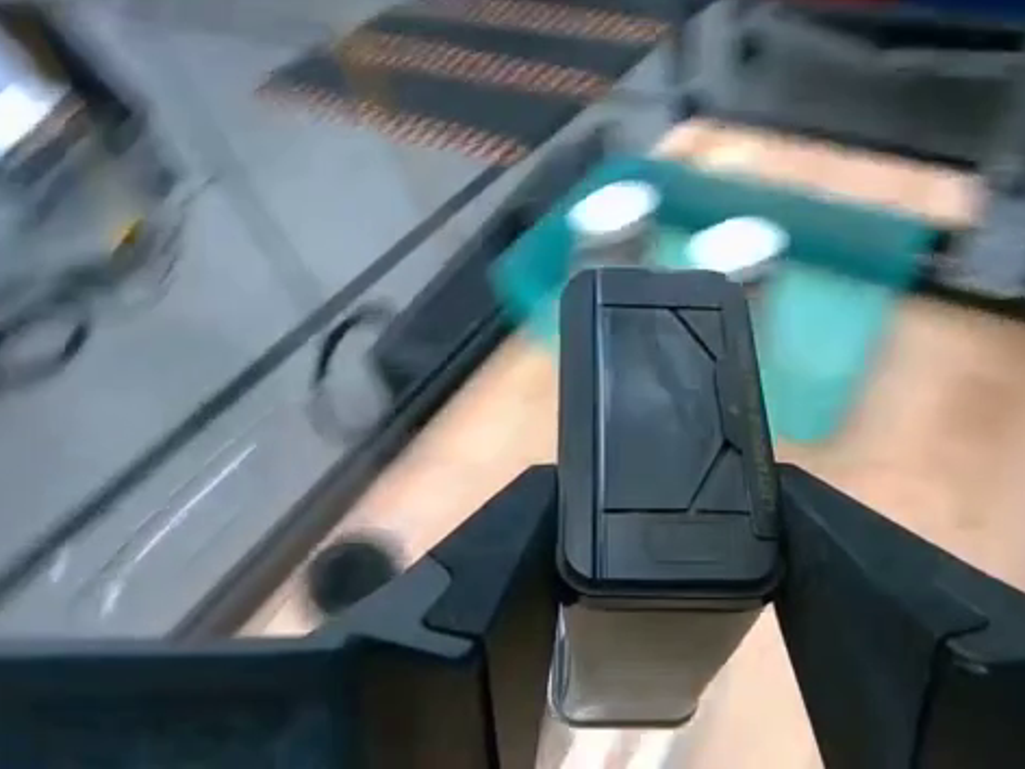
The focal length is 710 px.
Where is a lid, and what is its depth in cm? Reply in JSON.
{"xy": [665, 457], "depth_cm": 9.7}
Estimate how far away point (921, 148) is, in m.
2.181
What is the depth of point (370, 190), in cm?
235.4
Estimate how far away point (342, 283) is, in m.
2.013
